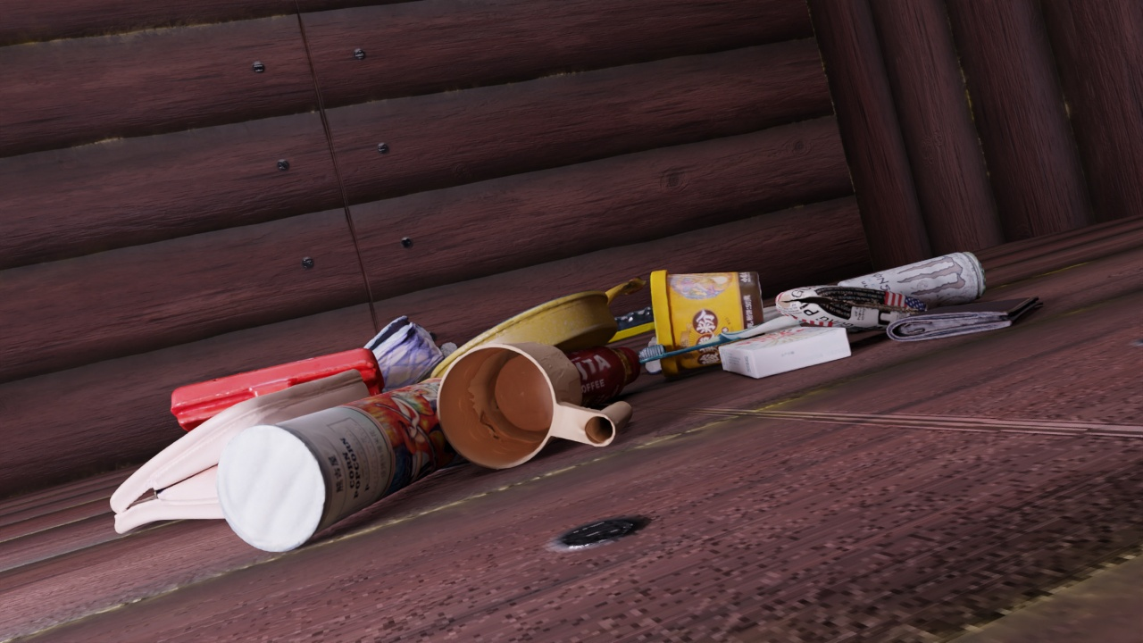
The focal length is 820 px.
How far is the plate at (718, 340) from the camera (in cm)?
104.4
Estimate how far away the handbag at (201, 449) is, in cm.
72.9
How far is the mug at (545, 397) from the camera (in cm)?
59.1
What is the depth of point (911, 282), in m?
0.869
